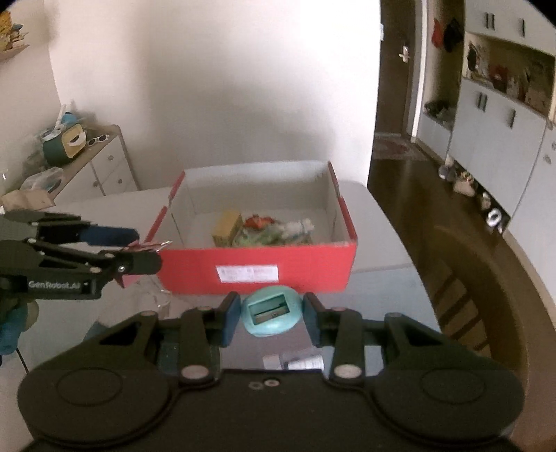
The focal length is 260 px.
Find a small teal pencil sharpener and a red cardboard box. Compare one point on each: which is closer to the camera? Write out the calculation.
Small teal pencil sharpener: at (271, 311), depth: about 13.6 cm
Red cardboard box: at (282, 190), depth: about 47.5 cm
Comparison: 13.6 < 47.5
Closer: small teal pencil sharpener
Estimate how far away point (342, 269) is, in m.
0.321
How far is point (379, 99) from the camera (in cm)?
230.6
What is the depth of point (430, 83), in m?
1.967
